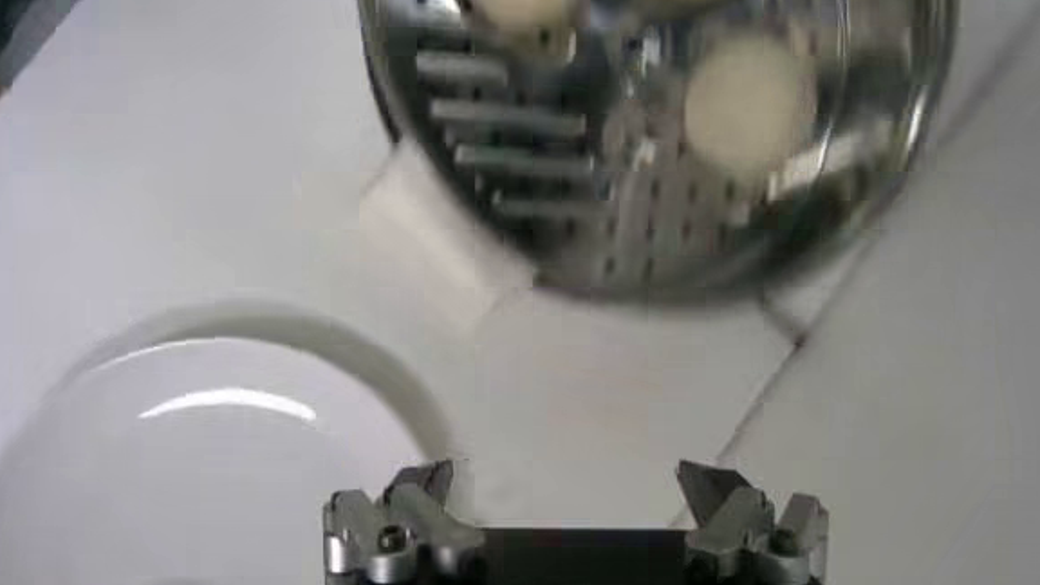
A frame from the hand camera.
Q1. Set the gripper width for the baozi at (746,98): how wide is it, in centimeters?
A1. That'd be about 7.2 cm.

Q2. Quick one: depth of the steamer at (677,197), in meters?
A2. Roughly 0.353 m from the viewpoint.

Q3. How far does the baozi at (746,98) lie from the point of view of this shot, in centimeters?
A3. About 31.3 cm from the camera.

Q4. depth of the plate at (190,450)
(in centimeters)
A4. About 43.4 cm from the camera.

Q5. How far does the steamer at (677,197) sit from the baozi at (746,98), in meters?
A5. Estimated: 0.065 m.

